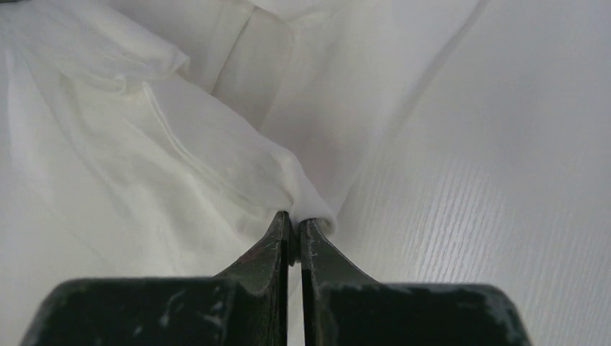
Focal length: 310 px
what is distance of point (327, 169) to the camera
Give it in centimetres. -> 20.2 centimetres.
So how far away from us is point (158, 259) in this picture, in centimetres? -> 21.6 centimetres.
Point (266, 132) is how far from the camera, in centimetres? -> 21.0 centimetres.
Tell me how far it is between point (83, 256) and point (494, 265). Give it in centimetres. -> 30.2 centimetres.
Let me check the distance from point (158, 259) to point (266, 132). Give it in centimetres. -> 11.7 centimetres.
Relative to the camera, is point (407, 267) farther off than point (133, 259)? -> No.
